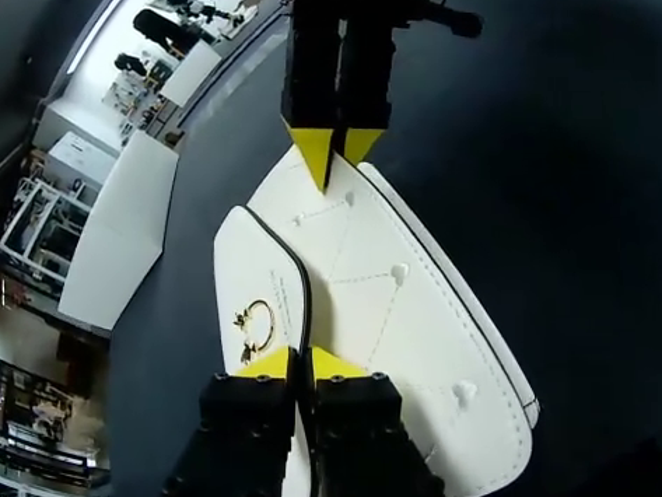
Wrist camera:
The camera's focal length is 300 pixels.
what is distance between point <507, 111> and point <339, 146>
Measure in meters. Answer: My estimate is 0.129 m.
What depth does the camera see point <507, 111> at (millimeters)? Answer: Somewhere near 165 mm.
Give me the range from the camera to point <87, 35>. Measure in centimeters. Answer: It's roughly 269.1 cm from the lens.
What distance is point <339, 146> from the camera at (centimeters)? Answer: Its depth is about 14.9 cm.
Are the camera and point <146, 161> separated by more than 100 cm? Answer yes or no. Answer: No.
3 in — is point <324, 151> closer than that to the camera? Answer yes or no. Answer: No.
